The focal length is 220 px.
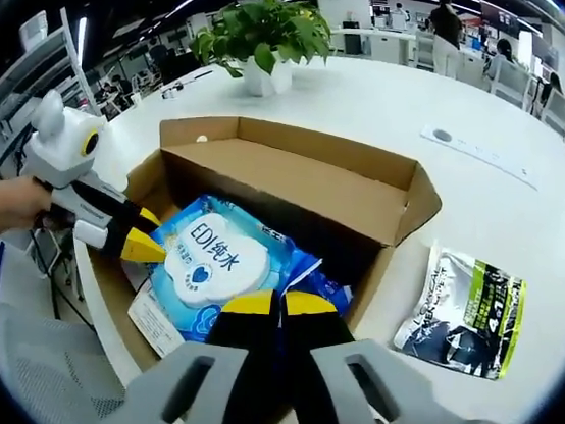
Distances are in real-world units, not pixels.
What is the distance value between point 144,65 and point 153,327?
6.652 metres

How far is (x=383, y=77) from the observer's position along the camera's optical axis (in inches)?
21.14

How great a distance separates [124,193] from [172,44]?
259.71 inches

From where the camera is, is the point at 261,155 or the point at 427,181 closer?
the point at 427,181

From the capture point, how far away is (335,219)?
134 mm

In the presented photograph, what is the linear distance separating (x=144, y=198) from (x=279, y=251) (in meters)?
0.222

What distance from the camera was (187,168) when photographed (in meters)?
0.226

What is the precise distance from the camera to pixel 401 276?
18.2cm

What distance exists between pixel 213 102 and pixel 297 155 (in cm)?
47.0

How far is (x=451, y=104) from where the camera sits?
38.6 centimetres

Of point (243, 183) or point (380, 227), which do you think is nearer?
point (380, 227)

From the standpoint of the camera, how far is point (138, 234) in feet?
0.543

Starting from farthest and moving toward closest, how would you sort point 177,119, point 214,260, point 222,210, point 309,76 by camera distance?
point 309,76, point 177,119, point 222,210, point 214,260

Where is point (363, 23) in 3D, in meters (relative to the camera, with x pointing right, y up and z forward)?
(1.917, 4.266, 3.251)

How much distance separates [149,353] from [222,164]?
0.616 ft

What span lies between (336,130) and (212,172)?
25.8cm

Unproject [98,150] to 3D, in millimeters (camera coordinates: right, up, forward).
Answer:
(-798, 249, 648)

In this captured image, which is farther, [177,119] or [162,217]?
[162,217]

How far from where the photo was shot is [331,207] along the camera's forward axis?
15.2 cm

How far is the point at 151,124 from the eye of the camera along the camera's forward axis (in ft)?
2.024

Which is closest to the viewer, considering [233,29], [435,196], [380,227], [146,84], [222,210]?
[435,196]

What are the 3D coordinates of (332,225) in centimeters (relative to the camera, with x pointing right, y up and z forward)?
(3.2, -0.9, 13.6)

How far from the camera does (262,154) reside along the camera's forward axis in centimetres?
28.1
